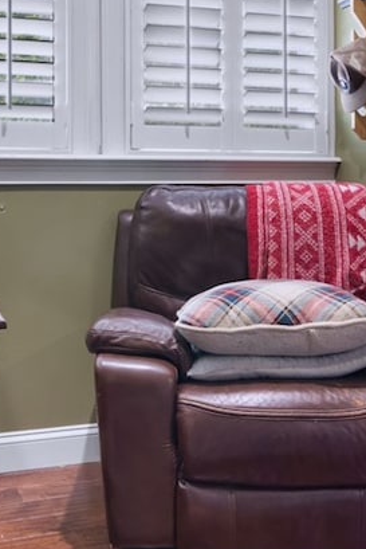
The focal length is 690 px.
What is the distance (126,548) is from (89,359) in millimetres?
807

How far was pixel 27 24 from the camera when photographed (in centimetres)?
240

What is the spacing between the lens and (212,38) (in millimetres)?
2703

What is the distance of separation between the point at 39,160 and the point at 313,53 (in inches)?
50.7

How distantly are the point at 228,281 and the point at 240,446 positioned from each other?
0.72 m

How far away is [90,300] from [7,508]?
0.77m

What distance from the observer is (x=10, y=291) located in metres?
2.51

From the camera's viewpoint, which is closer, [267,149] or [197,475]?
[197,475]

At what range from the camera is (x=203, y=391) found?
1941mm

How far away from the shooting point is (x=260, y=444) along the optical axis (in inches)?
74.3

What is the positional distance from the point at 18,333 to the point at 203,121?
43.4 inches

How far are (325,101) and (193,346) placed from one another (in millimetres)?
1436

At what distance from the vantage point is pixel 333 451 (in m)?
1.91

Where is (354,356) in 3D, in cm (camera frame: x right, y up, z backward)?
(48, -22, -207)

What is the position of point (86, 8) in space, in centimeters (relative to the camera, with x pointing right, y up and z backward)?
(-37, 101, -249)

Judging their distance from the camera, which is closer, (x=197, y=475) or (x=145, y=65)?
(x=197, y=475)

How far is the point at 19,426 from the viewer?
259 cm

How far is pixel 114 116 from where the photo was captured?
2.59 m

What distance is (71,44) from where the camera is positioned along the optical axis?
248cm

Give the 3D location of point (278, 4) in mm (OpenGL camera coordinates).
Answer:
(400, 1129, -2798)

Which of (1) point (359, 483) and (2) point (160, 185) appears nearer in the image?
(1) point (359, 483)
